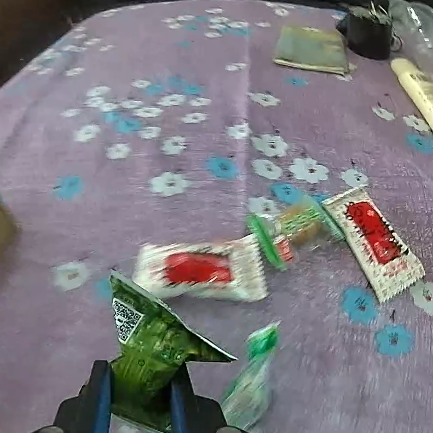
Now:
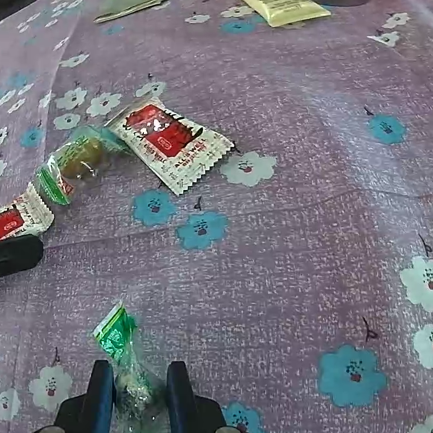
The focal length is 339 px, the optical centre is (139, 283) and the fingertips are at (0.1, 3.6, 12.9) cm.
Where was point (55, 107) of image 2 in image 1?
[253, 145]
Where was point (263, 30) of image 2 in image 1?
out of view
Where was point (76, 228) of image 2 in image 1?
[286, 298]
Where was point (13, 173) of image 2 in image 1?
[198, 199]
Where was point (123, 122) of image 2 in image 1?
[343, 209]
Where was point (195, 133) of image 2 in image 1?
[403, 251]
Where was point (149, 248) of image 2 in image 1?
[352, 343]
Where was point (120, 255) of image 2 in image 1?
[327, 341]
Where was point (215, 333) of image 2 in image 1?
[390, 428]
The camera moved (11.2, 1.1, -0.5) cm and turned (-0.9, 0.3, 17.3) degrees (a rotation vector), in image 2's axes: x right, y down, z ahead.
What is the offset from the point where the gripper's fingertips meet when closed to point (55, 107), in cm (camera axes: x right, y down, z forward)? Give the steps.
In image 1: (253, 145)
Lens distortion: too large to triangulate
Depth by eye ≈ 23.4 cm
Right of the camera ≈ -6.6 cm
Down from the camera ≈ -13.9 cm
Offset = (right, down, depth) − fingertips = (-6.6, -13.9, 23.4) − (0.1, 3.6, 12.9) = (-6.7, -17.5, 10.5) cm
If I closed now, would that point be between the fingertips? no
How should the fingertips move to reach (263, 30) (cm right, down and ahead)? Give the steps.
In image 1: out of view, so can't triangulate
Depth by eye ≈ 18.0 cm
Right of the camera ≈ 8.8 cm
Down from the camera ≈ -18.1 cm
Offset = (right, down, depth) − fingertips = (8.8, -18.1, 18.0) − (0.1, 3.6, 12.9) = (8.7, -21.7, 5.1) cm
If I closed now, would that point be between the fingertips? no
